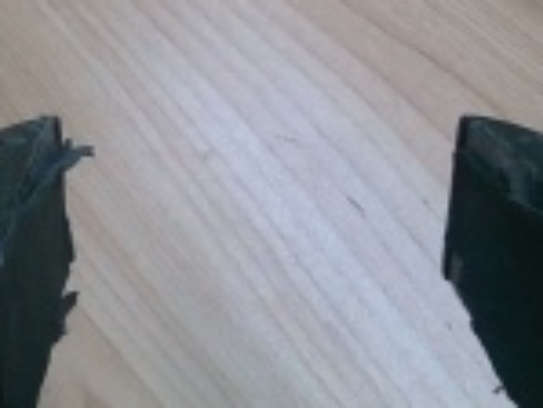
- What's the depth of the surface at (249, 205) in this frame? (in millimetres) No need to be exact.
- around 206 millimeters
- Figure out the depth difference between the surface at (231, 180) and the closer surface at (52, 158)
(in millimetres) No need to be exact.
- around 120 millimeters
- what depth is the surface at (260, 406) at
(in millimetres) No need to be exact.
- around 184 millimeters
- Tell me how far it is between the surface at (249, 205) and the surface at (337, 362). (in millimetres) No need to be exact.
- around 45 millimeters
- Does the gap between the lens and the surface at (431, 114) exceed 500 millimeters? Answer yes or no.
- no
